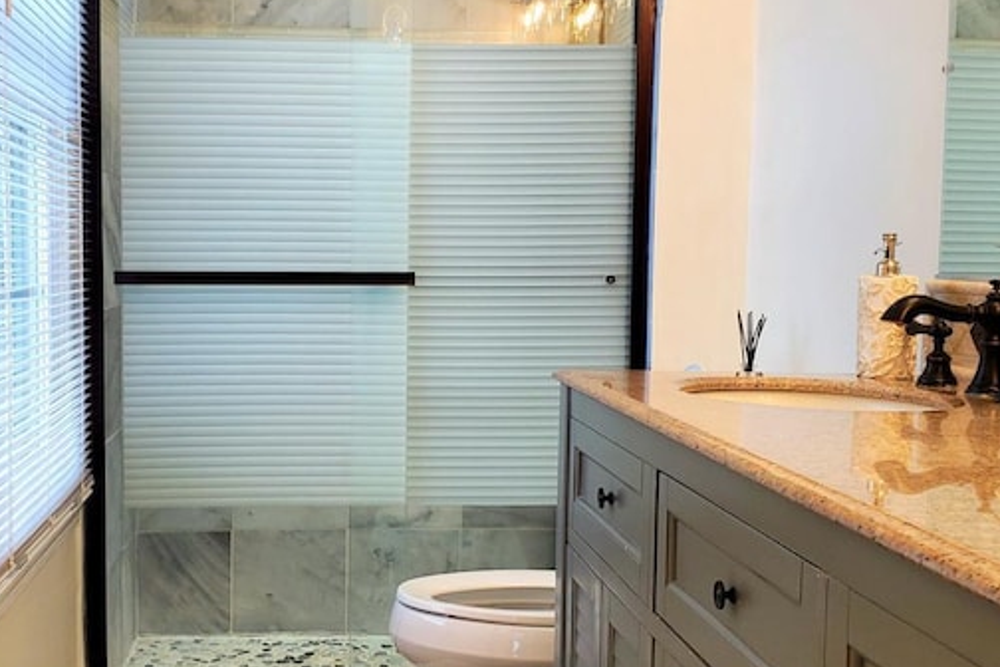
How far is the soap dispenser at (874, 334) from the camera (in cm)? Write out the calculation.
Edges: (886, 232), (886, 383)
Actual span ~ 23.9 cm
Apparent span = 383 - 232 = 151 px
Focal length ~ 1090 px
Distance = focal length * actual span / apparent span = 1090 * 23.9 / 151 = 172.5 cm
